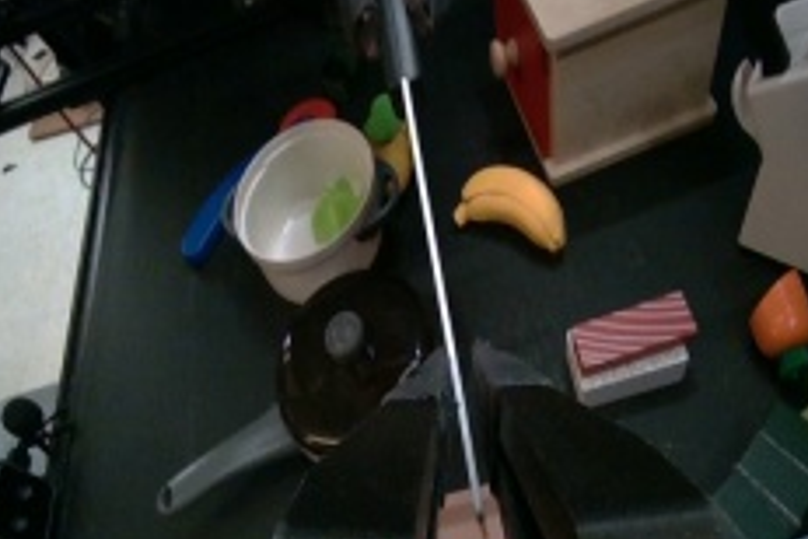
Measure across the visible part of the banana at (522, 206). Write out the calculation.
Real size ~ 8.2 cm
Edge pixels: (462, 188), (566, 220)
Size in pixels = sqrt((566 - 462)**2 + (220 - 188)**2) = 109 px
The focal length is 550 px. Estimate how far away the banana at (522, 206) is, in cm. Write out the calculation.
Depth = focal length * real size / size in pixels = 550 * 8.2 / 109 = 41.4 cm
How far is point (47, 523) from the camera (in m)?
0.383
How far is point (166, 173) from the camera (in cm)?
56.3
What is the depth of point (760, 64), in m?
0.310
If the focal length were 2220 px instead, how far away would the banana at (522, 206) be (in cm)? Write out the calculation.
Depth = focal length * real size / size in pixels = 2220 * 8.2 / 109 = 167.0 cm
